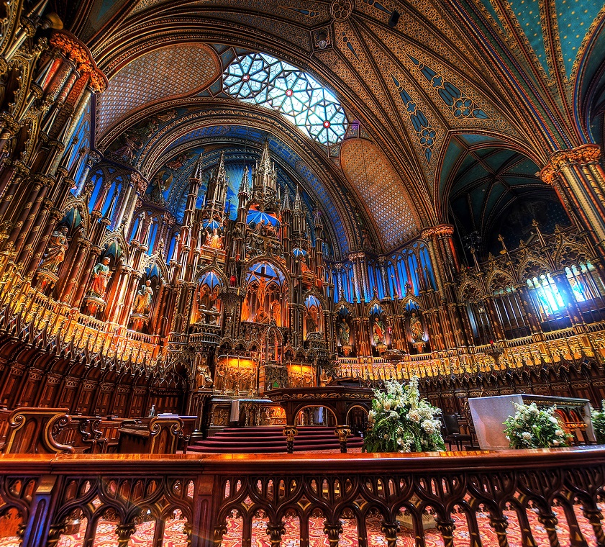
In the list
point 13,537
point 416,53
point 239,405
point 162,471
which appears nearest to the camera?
point 162,471

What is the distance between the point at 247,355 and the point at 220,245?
21.7 feet

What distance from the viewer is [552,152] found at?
13.6 m

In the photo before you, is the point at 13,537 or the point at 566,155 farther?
the point at 566,155

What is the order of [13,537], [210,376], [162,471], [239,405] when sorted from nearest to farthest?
[162,471], [13,537], [239,405], [210,376]

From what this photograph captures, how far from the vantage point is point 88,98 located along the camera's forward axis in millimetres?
10099

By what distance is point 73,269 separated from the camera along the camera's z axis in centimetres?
1049

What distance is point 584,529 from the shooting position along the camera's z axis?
311 centimetres

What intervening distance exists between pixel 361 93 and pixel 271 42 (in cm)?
650

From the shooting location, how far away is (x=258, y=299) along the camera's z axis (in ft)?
55.1

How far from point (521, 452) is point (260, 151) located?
24.2 m

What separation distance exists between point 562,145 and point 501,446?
599 inches

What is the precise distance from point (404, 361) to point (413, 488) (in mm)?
16220

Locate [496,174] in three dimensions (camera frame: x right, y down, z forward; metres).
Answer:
(13.85, -7.08, 20.91)

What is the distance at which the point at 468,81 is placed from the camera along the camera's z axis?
1567 centimetres

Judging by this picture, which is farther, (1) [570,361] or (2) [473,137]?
(2) [473,137]

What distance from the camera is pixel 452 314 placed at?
16.6 metres

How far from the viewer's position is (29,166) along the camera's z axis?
786cm

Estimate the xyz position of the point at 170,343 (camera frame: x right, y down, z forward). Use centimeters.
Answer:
(-587, 311, 1293)

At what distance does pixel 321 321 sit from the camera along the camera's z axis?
17.9 metres

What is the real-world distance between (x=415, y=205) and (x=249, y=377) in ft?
51.0

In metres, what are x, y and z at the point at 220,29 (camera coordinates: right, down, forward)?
(-4.46, -13.23, 15.89)

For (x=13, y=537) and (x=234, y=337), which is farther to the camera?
(x=234, y=337)
